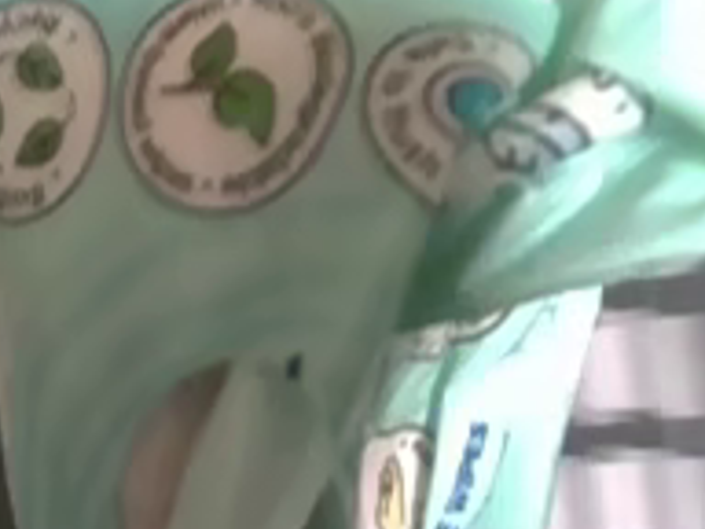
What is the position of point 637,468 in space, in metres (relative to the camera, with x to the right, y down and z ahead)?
(0.070, 0.052, 0.307)

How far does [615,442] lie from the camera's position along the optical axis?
31.2 centimetres

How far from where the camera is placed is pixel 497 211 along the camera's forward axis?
101 mm

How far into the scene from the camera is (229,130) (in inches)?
3.86

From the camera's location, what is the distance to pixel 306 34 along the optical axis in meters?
0.102

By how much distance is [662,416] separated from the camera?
303mm

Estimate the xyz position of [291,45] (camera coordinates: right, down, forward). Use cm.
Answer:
(-0.5, -1.8, 10.2)

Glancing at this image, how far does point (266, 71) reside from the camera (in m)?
0.101

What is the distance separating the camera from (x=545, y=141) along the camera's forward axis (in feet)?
0.335

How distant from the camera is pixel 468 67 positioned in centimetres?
10.3

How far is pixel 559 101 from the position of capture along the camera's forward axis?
0.103 meters

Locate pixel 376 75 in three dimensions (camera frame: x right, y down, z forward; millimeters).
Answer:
(1, -15, 102)
